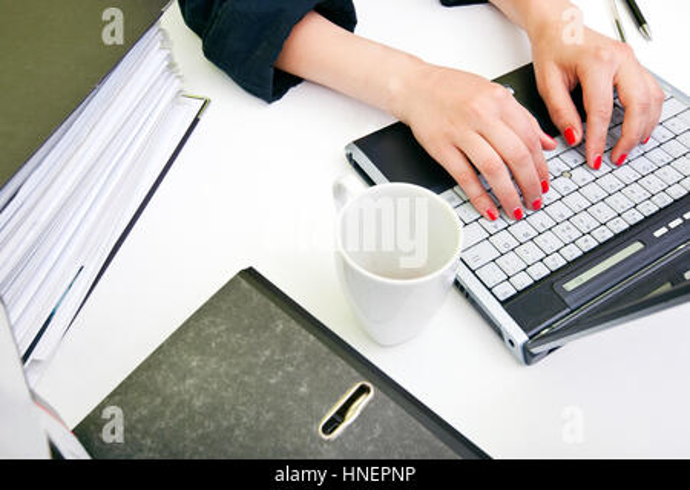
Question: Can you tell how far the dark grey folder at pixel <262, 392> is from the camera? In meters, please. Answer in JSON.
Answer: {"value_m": 0.480}

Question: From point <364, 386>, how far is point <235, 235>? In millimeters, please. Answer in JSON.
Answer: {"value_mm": 187}

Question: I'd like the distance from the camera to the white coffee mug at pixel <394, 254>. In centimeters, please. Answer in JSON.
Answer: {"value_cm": 54.3}

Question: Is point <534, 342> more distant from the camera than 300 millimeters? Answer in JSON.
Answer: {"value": true}

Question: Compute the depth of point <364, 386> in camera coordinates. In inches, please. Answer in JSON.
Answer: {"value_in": 19.0}

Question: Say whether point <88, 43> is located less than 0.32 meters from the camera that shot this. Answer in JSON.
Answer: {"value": false}

